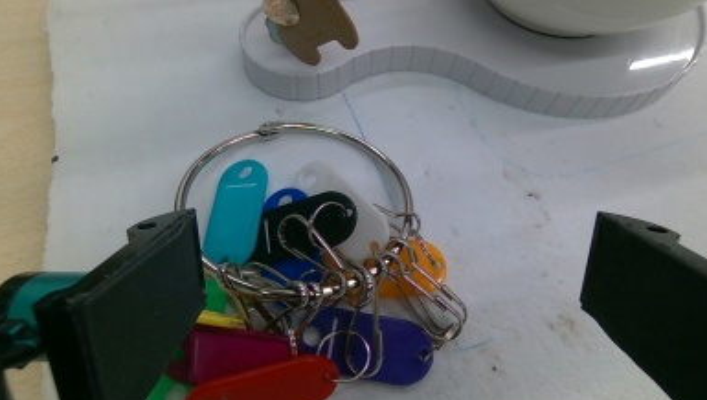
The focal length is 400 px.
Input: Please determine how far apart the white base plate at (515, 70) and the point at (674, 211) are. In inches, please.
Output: I get 3.7 in.
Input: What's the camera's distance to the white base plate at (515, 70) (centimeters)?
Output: 19.0 cm, roughly.
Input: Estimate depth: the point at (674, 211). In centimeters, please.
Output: Close to 17.5 cm.
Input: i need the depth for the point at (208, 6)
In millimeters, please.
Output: I'd say 217 mm.
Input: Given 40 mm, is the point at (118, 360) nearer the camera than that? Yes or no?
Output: no
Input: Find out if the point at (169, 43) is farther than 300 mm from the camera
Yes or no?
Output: no
